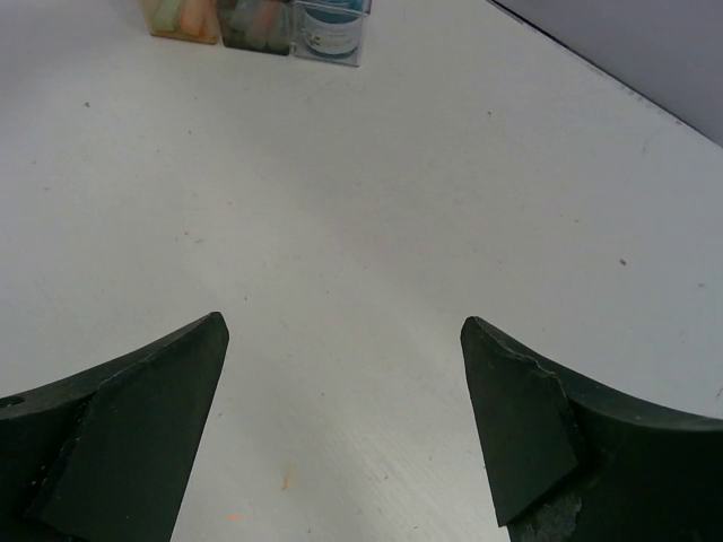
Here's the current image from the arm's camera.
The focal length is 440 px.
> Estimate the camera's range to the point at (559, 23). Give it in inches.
approximately 22.6 inches
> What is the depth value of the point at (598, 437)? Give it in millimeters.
approximately 67 millimeters
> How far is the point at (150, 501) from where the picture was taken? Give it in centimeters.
approximately 9.8 centimeters
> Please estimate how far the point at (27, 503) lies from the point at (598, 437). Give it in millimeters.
approximately 85 millimeters
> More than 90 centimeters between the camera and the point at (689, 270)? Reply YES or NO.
NO
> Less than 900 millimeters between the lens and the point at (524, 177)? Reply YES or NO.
YES
